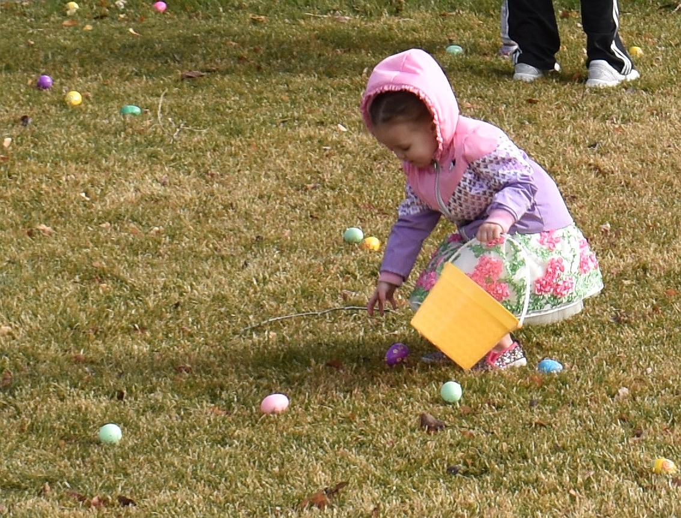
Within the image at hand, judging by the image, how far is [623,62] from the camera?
534 inches

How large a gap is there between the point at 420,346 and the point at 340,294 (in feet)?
3.08

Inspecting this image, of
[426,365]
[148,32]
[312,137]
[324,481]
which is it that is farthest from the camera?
[148,32]

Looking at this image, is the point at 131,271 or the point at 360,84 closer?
the point at 131,271

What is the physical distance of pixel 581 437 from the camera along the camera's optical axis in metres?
6.68

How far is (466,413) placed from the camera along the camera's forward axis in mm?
7090

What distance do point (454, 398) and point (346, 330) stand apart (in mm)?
1297

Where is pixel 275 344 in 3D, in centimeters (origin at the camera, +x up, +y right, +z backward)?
(-33, -25, -827)

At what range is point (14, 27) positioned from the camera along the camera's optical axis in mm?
16781

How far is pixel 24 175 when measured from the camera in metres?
11.4

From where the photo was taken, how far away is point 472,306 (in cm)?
708

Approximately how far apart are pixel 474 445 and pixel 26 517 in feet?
4.73

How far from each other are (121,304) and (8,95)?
507 cm

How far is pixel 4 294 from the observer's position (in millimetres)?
9070

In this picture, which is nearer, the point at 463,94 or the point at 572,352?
the point at 572,352

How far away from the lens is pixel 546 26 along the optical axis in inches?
541

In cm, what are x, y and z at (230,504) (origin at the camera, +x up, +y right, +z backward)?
(-72, -32, -627)

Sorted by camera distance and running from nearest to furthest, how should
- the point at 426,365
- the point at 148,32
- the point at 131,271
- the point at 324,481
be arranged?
the point at 324,481 < the point at 426,365 < the point at 131,271 < the point at 148,32

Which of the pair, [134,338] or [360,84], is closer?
[134,338]

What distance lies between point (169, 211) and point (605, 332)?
321 centimetres

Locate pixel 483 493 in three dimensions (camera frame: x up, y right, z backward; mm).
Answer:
(-681, 414, -6168)

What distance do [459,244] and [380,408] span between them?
3.06 ft

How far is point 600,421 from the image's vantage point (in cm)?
684
